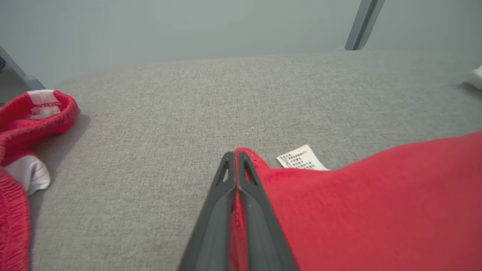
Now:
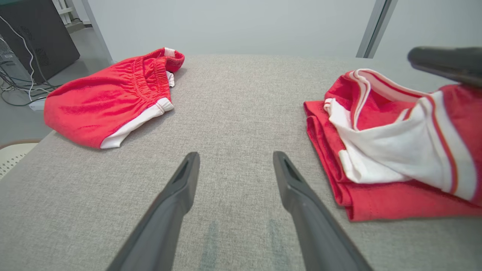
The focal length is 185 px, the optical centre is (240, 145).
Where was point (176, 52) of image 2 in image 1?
[57, 94]
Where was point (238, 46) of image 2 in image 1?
[193, 37]
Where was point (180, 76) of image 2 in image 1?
[72, 144]
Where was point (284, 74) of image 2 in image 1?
[275, 119]
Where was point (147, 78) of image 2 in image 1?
out of view
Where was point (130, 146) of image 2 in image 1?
out of view
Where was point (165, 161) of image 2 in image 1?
out of view
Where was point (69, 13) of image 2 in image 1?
out of view
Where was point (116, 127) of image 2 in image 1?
out of view
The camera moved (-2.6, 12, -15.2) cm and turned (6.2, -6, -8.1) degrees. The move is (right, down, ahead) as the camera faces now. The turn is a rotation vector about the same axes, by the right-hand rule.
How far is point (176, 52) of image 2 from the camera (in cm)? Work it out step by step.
Match in image 1: (57, 94)
Lens distortion: too large to triangulate
Estimated depth ≈ 33.4 cm
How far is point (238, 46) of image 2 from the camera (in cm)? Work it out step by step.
Match in image 1: (193, 37)
Lens distortion: small
Without the rotation = (193, 37) rotated by (-6.2, 6, 8.1) degrees = (228, 60)
Shift in y = 60 − 46 = 14 px
Pixels from centre = 60 − 145 = -85 px
Depth = (focal length × move down − pixels from centre × move ahead) / shift = (185 × 12 − (-85) × (-15.2)) / 14 = (2220 − 1292) / 14 = 928 / 14 = 66.3 cm
